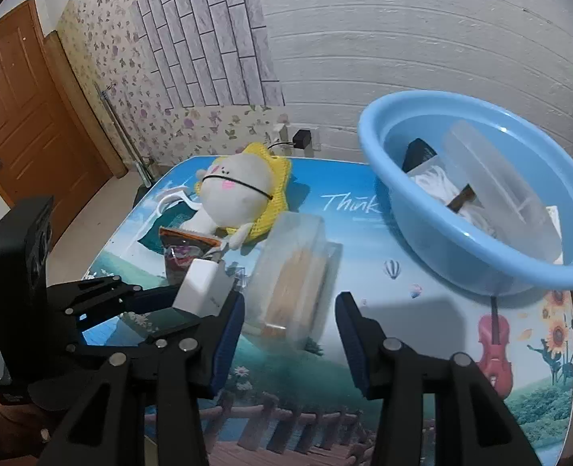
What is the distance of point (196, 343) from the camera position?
0.074 metres

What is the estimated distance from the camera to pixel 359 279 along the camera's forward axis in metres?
0.192

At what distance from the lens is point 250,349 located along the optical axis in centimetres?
17.0

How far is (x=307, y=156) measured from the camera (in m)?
0.864

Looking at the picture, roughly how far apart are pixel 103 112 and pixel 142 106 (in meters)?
0.618

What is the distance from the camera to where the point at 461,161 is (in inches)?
5.21

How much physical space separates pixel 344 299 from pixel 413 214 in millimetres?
86

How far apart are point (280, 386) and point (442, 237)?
145 millimetres

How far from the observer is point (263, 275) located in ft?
0.475

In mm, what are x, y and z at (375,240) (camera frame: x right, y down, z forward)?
(81, 7, 215)

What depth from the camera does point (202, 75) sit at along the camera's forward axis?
2.476 ft

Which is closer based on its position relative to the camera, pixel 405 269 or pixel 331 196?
pixel 405 269

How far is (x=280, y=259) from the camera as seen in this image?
0.150 metres

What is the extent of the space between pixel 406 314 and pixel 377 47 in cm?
62.1

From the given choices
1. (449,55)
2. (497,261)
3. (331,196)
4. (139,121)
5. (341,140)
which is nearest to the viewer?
(497,261)

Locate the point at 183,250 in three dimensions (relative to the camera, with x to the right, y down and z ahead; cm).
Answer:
(-9.2, 1.6, 20.7)

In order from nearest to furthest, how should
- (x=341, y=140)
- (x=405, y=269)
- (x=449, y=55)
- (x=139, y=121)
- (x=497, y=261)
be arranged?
1. (x=497, y=261)
2. (x=405, y=269)
3. (x=449, y=55)
4. (x=341, y=140)
5. (x=139, y=121)

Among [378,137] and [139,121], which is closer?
[378,137]

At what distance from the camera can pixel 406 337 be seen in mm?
153

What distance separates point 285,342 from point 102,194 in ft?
6.943

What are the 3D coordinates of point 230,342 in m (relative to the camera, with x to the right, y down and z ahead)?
(-0.022, 0.043, 0.088)

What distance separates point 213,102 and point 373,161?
91.6cm
